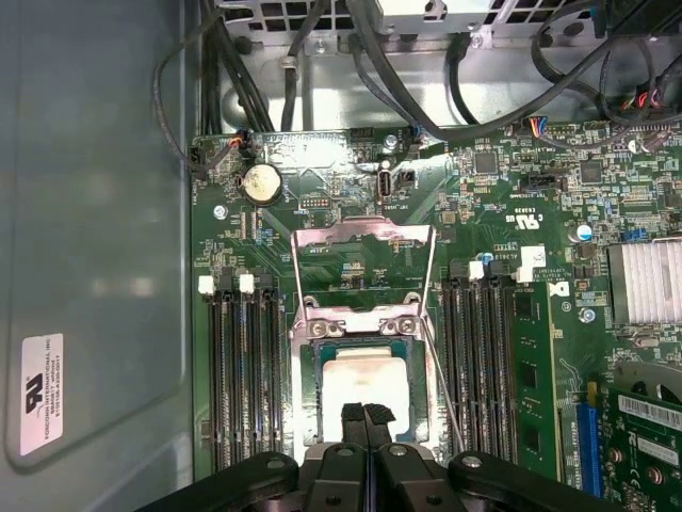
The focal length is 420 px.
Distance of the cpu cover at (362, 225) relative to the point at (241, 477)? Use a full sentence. As the crow flies, the point at (241, 477) to the cpu cover at (362, 225) is 5.8 inches.
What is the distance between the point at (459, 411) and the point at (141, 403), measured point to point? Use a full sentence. Measured in 3D, the distance from the point at (459, 411) to the point at (141, 403) is 6.0 inches.
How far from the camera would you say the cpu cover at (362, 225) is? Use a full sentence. From where the picture was taken, the cpu cover at (362, 225) is about 8.9 inches away.
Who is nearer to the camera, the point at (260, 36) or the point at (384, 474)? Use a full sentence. Depth-wise, of the point at (260, 36) and the point at (384, 474), the nearer is the point at (384, 474).
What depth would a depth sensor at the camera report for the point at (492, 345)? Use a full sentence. In camera coordinates, the point at (492, 345) has a depth of 8.7 inches.
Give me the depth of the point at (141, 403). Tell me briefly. The depth of the point at (141, 403) is 6.7 inches.
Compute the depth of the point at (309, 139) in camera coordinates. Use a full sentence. Seen from the camera, the point at (309, 139) lies at a depth of 9.2 inches.
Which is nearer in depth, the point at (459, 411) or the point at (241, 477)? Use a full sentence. In the comparison between the point at (459, 411) and the point at (241, 477), the closer to the camera is the point at (241, 477).
